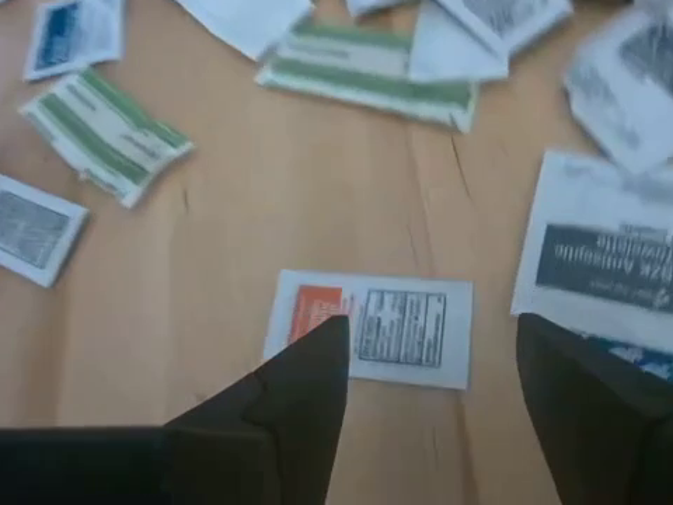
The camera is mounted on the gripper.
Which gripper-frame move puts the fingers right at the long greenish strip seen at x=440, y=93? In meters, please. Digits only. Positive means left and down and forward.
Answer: -0.006, -0.053, +0.073
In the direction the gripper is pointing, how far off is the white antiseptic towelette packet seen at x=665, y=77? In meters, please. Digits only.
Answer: 0.059
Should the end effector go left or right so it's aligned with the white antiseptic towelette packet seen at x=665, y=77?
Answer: right
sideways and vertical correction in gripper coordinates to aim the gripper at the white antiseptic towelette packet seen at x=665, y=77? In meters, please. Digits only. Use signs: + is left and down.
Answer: -0.076, -0.058
